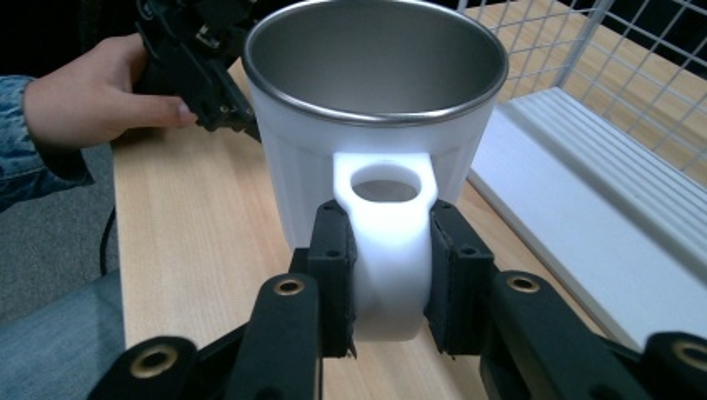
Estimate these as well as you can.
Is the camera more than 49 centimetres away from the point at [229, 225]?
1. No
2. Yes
1. No
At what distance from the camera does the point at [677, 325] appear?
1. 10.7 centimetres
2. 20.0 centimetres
2. 20.0 centimetres
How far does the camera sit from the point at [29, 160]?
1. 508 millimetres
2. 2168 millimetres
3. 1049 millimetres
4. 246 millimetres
4. 246 millimetres
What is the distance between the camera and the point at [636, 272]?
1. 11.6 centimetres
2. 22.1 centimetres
2. 22.1 centimetres
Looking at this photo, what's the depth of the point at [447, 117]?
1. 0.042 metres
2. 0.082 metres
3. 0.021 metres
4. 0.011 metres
2. 0.082 metres
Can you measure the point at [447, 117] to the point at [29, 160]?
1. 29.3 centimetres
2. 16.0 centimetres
1. 29.3 centimetres
